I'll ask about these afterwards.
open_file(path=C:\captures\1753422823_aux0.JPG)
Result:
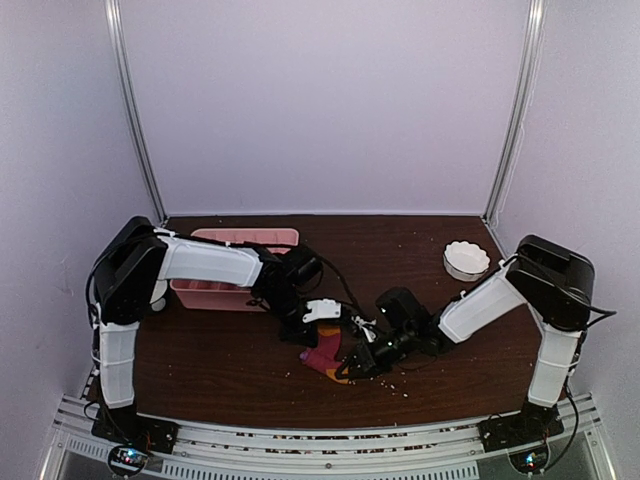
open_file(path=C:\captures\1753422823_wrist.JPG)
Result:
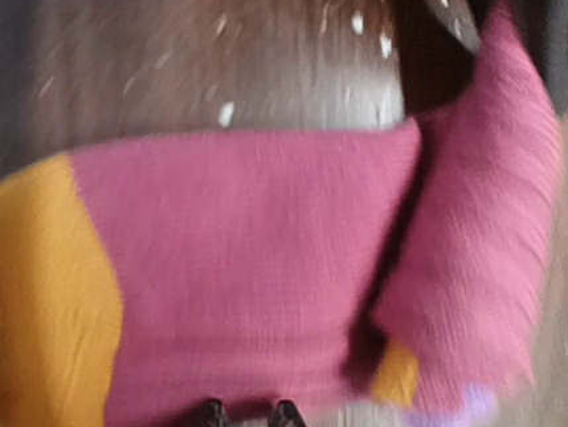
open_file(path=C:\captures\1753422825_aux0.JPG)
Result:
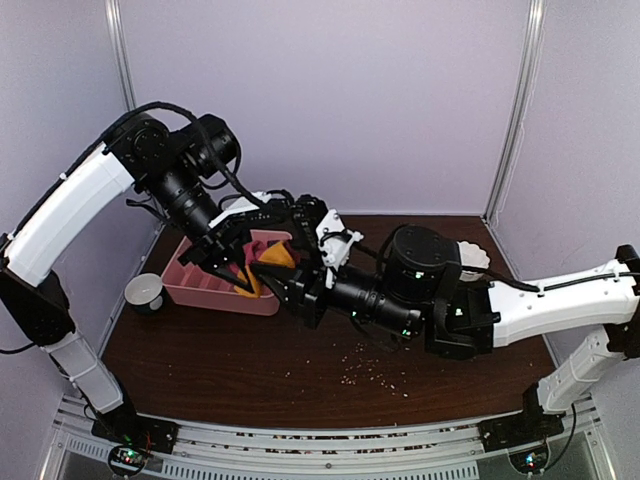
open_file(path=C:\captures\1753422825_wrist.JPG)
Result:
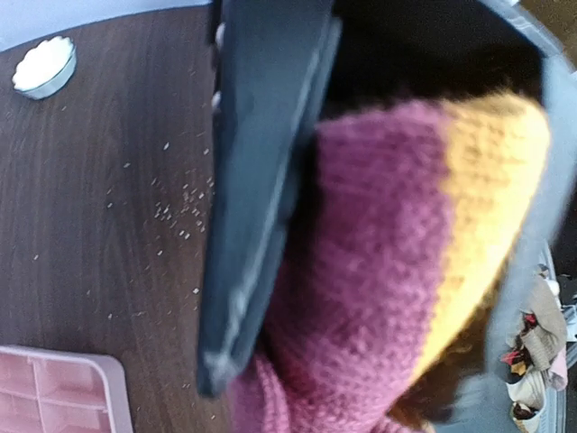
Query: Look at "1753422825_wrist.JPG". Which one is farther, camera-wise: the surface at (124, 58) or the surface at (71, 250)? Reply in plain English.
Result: The surface at (124, 58) is the farther one.
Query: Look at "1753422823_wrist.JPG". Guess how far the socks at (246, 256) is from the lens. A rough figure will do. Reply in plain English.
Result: About 10 centimeters from the camera.
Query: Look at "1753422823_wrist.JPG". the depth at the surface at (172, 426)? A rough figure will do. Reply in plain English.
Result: Around 9 centimeters.
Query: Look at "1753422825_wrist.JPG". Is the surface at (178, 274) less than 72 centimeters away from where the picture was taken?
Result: Yes
